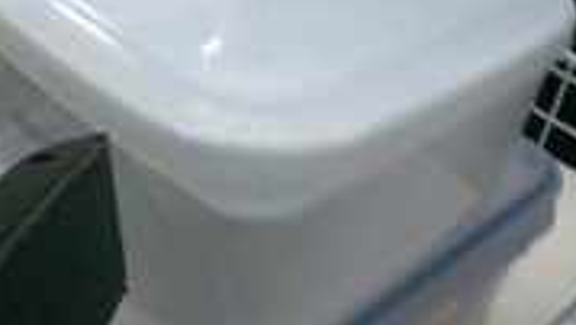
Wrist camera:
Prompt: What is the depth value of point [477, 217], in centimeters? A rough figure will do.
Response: roughly 21 centimeters

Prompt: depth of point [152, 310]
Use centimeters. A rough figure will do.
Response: roughly 16 centimeters

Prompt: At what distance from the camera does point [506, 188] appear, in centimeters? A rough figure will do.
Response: roughly 22 centimeters

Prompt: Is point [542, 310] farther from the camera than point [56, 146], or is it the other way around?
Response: point [542, 310]

